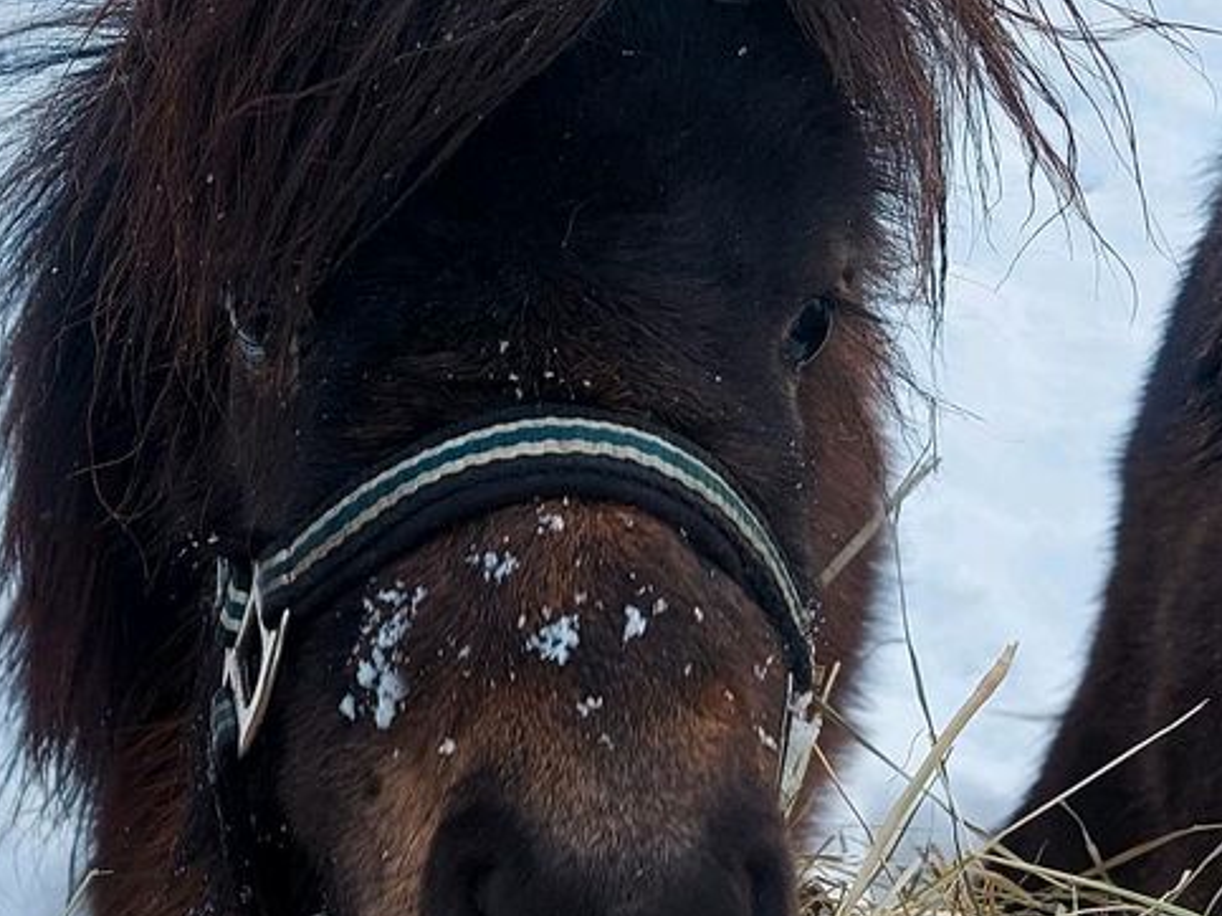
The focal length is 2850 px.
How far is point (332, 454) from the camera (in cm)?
76.2
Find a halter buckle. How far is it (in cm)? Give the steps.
Location: (264, 659)
Opposite edges: (244, 757), (254, 568)
Span in pixels = √((254 − 244)² + (757 − 568)²) = 189 px
Real span ≈ 5.2 cm
Distance = focal length × real span ÷ span in pixels = 2850 × 5.2 ÷ 189 = 78.4 cm
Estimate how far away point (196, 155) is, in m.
0.777
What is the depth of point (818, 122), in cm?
80.9
